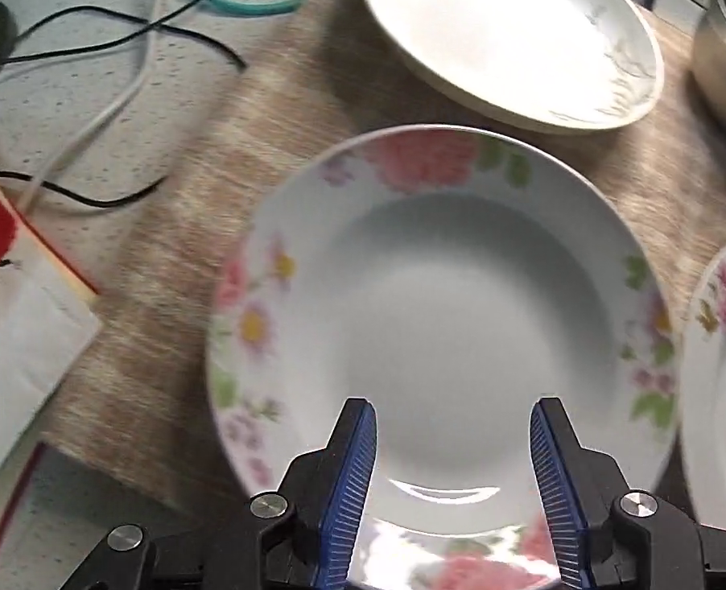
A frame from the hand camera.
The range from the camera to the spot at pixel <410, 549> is 151mm.
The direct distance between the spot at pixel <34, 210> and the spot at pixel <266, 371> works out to 165mm.
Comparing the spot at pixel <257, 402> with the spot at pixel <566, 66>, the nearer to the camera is the spot at pixel <257, 402>.
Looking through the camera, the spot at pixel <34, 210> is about 215mm away.
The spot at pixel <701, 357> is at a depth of 182mm.
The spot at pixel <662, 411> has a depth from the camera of 167mm.
